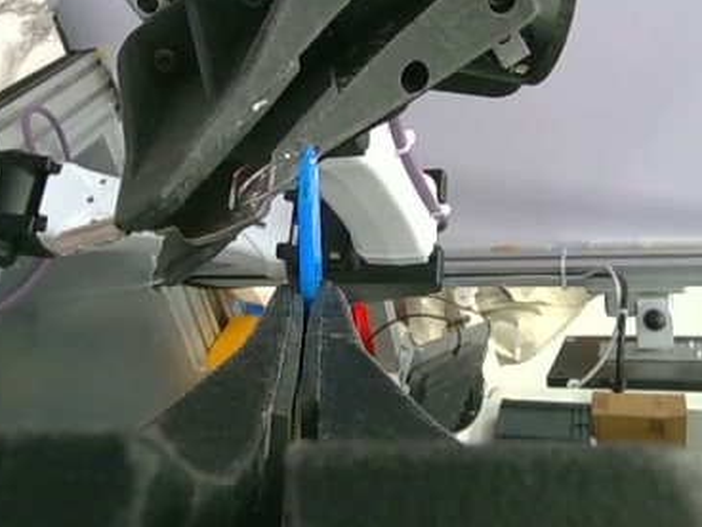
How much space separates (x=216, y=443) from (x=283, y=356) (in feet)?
0.101

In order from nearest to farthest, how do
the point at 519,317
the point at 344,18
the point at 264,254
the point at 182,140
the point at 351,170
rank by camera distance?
the point at 182,140 < the point at 344,18 < the point at 351,170 < the point at 264,254 < the point at 519,317

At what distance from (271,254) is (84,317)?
0.381 meters

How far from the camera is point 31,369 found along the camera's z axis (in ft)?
2.550

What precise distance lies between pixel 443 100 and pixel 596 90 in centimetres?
15.2

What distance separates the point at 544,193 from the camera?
80.8 cm

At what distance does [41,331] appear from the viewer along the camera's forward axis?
2.585 ft

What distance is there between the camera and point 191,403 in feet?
0.287

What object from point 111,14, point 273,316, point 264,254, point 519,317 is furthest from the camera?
point 519,317

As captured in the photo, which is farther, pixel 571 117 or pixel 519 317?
pixel 519 317

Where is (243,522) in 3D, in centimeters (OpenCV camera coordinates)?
(-0.7, 1.7, 5.2)

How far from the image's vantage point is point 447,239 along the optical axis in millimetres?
875

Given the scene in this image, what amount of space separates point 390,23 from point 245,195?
0.213 ft

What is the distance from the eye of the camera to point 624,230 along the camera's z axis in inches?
31.74

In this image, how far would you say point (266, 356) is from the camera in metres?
0.103

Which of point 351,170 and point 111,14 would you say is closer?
point 351,170

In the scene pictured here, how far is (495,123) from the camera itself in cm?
77.5

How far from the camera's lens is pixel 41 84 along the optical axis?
0.778m

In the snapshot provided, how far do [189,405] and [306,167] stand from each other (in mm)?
85

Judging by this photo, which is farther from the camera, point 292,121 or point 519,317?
point 519,317

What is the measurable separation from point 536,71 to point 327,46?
13.4 centimetres

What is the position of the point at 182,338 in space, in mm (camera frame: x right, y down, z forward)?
(-235, 103, 1049)

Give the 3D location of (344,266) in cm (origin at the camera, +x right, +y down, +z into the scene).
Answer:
(-0.5, 0.1, 53.7)
